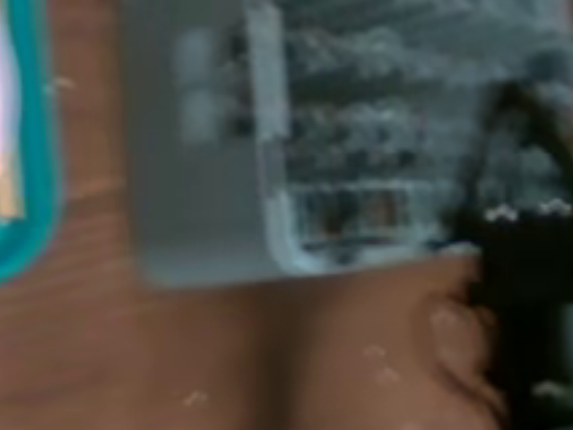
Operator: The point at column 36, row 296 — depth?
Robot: Roughly 43.7 centimeters
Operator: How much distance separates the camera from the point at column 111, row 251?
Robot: Roughly 48.1 centimeters
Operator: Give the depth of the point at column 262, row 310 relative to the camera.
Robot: Roughly 58.1 centimeters
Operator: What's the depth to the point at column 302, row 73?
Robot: Roughly 53.7 centimeters
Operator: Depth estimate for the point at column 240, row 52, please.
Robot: Roughly 44.6 centimeters
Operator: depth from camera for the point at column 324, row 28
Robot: Roughly 55.4 centimeters
